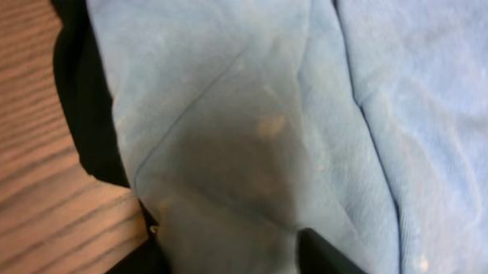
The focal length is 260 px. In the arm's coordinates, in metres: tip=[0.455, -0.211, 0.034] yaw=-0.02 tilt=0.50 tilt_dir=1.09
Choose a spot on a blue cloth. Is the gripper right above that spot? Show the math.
Blue cloth: pixel (305, 109)
Spot straight below the gripper: (234, 240)
Offset right in the picture: about 0.032 m
Offset up in the picture: about 0.051 m
Picture right, in the arm's axes = (cos(yaw), sin(yaw)) = (cos(-0.02), sin(-0.02)) = (1.000, -0.020)
Picture up, in the arm's axes = (-sin(yaw), cos(yaw)) = (0.020, 1.000)
Move = offset right * picture right + offset up * picture up = 0.032 * (1.000, -0.020) + 0.051 * (0.020, 1.000) = (0.033, 0.050) m
New position = tip + move = (0.455, -0.211) + (0.033, 0.050) = (0.488, -0.161) m
Distance to move = sqrt(0.033^2 + 0.050^2) = 0.060 m
Lined up (within 0.02 m)? 0.060 >= 0.02, so no
